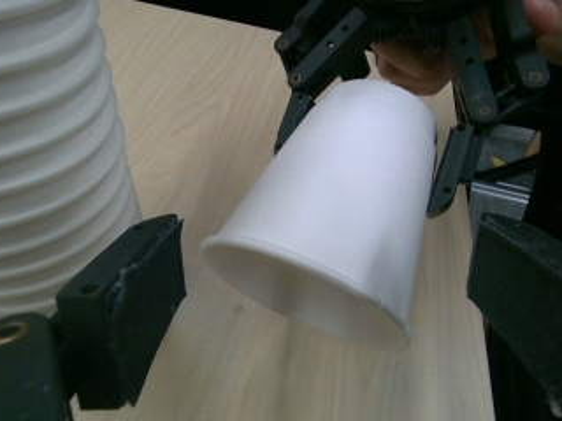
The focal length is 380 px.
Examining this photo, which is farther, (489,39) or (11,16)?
(489,39)

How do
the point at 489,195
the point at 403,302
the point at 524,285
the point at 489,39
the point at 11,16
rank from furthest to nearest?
the point at 489,195 → the point at 489,39 → the point at 403,302 → the point at 11,16 → the point at 524,285

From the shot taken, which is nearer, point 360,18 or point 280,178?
point 280,178

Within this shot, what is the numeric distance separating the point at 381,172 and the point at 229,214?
0.164m

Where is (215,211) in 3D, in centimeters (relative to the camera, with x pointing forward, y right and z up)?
(28.1, -4.8, -0.1)

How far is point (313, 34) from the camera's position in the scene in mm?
195

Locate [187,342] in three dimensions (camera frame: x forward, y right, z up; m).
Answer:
(0.213, -0.052, -0.074)

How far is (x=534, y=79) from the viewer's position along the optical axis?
0.487ft

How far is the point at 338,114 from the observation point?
0.151 metres

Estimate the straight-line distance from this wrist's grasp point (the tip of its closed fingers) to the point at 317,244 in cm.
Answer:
0.5

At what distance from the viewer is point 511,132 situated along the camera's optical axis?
5.040ft

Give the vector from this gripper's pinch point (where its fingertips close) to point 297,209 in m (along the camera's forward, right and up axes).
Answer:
(0.012, -0.007, 0.008)

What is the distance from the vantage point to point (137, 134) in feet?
1.094

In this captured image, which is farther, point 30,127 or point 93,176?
point 93,176

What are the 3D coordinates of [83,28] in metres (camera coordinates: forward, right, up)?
(0.111, -0.057, 0.053)

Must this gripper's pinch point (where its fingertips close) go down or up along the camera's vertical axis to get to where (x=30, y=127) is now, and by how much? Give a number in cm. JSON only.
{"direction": "up", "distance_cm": 3.1}

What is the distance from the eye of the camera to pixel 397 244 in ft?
0.424

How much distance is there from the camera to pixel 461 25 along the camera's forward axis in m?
0.162

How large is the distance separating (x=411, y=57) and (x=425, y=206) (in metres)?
0.094

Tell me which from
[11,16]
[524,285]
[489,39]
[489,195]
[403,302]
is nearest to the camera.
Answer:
[524,285]

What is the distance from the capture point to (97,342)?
0.219 ft

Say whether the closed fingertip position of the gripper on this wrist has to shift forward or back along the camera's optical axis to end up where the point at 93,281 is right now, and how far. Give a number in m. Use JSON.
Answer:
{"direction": "back", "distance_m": 0.045}

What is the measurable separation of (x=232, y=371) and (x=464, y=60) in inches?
7.42

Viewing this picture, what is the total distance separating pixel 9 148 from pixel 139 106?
27.4cm

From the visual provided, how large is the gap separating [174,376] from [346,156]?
0.147 metres

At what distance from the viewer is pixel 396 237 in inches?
5.10

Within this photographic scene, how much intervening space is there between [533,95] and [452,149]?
38 mm
